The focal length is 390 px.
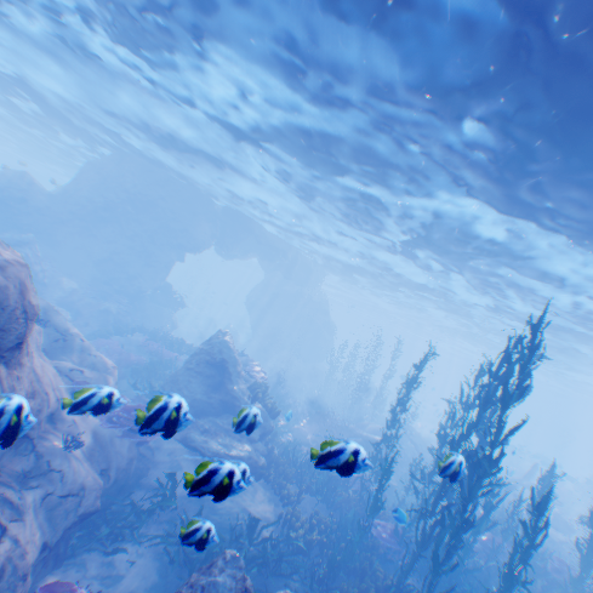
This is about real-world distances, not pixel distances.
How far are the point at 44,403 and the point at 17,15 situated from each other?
590 inches

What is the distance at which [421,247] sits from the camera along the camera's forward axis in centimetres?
2141

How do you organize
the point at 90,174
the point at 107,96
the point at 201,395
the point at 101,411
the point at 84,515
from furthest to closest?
the point at 90,174
the point at 107,96
the point at 201,395
the point at 84,515
the point at 101,411

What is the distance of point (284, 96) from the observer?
1290 cm

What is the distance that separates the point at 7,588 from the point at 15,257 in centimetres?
571

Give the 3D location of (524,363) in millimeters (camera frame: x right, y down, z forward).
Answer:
(5053, 1489, 8212)

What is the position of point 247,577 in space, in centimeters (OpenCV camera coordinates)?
(-86, 502, 652)

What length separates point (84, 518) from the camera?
28.4ft

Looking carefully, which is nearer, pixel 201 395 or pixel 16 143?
pixel 201 395

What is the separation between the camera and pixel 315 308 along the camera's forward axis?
39307 mm

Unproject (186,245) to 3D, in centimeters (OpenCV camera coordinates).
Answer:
(-847, -380, 3117)

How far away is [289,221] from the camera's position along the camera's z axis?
28222mm

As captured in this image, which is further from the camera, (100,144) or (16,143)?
(16,143)

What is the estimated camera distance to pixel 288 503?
1267 cm

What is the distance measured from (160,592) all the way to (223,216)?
27.8 meters

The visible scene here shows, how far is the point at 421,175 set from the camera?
13815 millimetres

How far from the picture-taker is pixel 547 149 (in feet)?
32.2

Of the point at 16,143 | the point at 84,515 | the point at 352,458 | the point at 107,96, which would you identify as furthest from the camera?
the point at 16,143

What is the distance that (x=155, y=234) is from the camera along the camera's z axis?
3084 cm

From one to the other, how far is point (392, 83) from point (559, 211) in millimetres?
6803

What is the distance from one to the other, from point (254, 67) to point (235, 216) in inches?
798

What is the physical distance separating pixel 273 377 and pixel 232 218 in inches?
607

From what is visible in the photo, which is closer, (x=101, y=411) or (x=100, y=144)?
(x=101, y=411)
